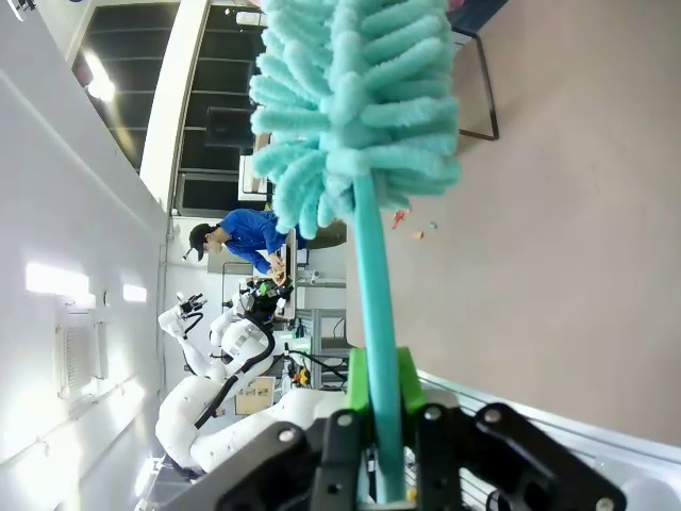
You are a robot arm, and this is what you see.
What distance is the teal fluffy duster near 356,96 from the camera at (cm)? -> 11.7
Is distance camera to pixel 648,196 smaller than 17 centimetres? Yes or no? -> no
Compared with pixel 164,22, is pixel 379,265 farther from the camera? Yes or no? -> no
